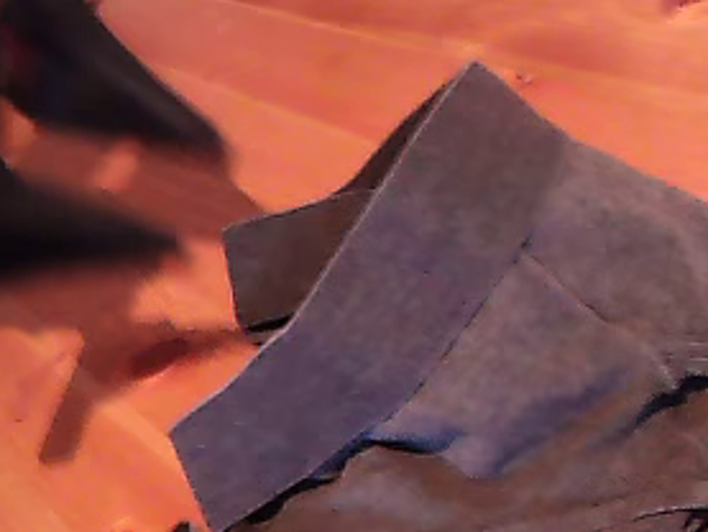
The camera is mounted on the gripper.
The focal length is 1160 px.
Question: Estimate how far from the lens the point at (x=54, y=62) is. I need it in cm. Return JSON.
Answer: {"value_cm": 38.0}

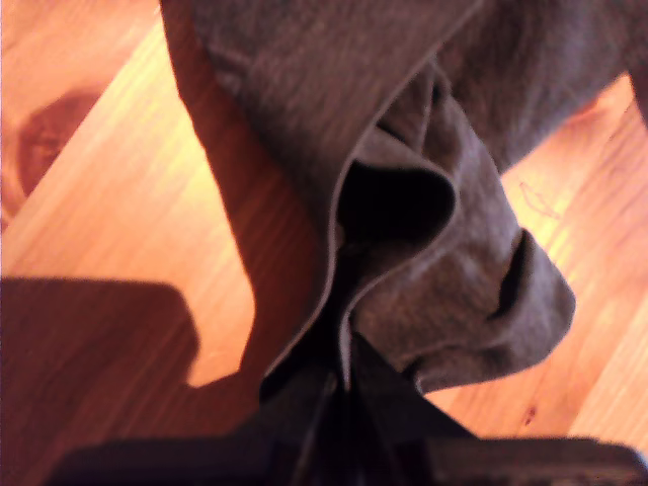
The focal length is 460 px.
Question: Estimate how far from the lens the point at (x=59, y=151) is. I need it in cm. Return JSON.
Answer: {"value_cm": 12.3}

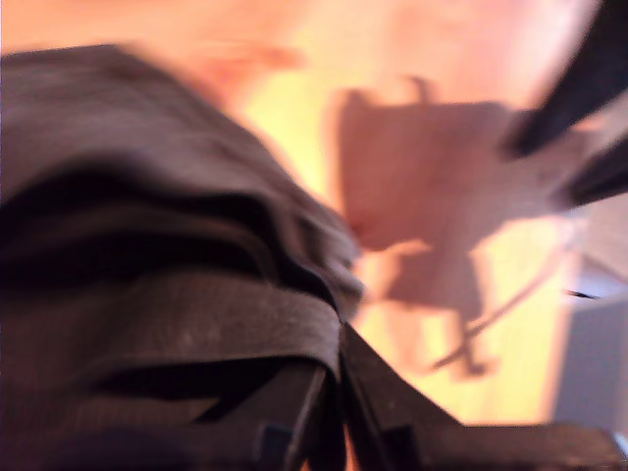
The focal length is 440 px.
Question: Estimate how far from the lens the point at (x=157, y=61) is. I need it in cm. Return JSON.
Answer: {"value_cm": 21.0}

